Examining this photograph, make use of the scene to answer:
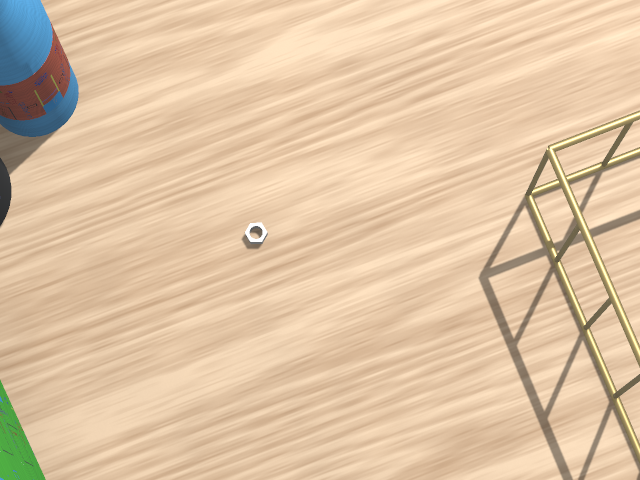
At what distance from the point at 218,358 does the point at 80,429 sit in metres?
0.10

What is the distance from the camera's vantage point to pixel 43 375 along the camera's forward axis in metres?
1.13

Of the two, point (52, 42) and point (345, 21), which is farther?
point (345, 21)

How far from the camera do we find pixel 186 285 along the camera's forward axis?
1142mm

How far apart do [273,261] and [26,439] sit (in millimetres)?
194

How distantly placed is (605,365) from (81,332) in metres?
0.34

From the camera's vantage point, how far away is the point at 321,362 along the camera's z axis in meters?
1.13

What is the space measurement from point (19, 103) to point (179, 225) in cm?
13.5

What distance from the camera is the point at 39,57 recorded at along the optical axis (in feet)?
3.41

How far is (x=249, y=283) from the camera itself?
114.2cm

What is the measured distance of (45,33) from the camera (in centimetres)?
103.3

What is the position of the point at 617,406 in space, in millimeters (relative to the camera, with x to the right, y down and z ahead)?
(189, 106, 1119)

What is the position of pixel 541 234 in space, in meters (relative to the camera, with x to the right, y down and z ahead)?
(0.144, -0.004, 1.144)

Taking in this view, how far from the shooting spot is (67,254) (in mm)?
1146

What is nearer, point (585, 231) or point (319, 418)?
point (585, 231)

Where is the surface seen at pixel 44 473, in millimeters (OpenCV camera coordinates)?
(-175, 148, 1117)

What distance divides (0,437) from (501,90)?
0.41m

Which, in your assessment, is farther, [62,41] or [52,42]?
[62,41]

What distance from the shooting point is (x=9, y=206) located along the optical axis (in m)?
1.15

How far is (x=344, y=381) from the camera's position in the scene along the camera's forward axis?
112.8 centimetres

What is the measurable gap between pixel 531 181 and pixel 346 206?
0.12 meters
